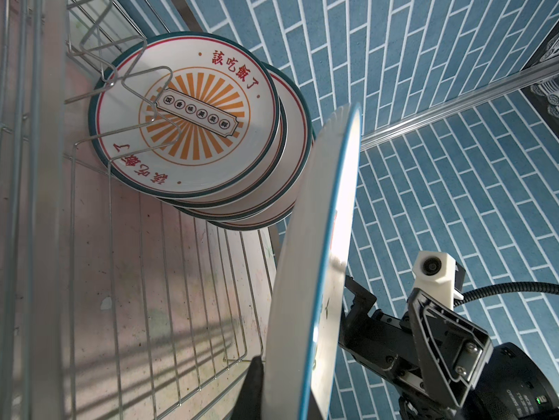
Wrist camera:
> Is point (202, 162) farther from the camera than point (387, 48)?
No
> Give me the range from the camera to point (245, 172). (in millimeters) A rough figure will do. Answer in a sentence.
The camera is separated from point (245, 172) by 223 millimeters.
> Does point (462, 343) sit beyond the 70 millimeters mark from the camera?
Yes
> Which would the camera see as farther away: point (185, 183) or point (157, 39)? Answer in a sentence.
Of the two, point (185, 183) and point (157, 39), the farther is point (157, 39).
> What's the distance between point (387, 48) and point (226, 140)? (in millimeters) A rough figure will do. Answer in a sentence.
The straight-line distance between point (387, 48) and point (226, 140) is 508 millimeters.
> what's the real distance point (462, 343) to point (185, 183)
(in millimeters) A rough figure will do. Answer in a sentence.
The distance of point (462, 343) from point (185, 183) is about 257 millimeters.
